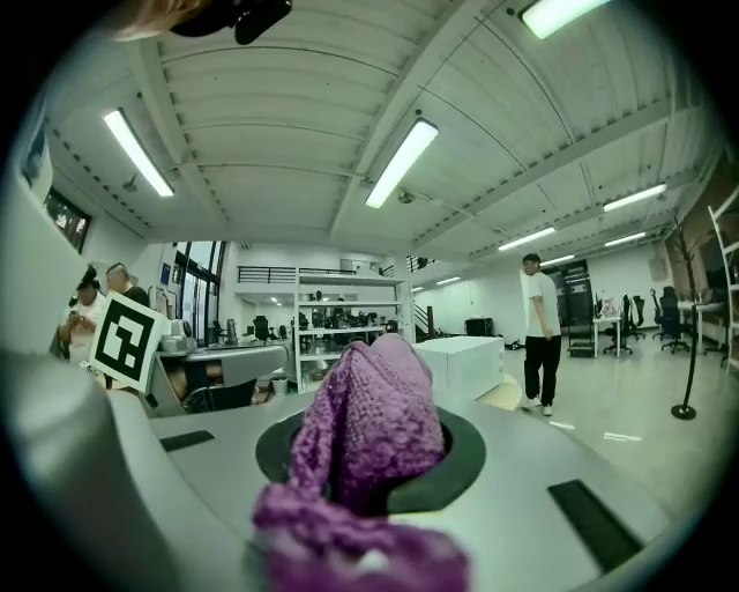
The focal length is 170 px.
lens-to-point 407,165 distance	4.5 ft
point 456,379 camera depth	2.0 ft
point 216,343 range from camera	17.5 ft
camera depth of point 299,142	4.5 ft
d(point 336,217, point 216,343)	22.8 ft
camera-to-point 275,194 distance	6.9 ft
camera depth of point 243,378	0.4 ft
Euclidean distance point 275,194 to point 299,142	3.2 ft
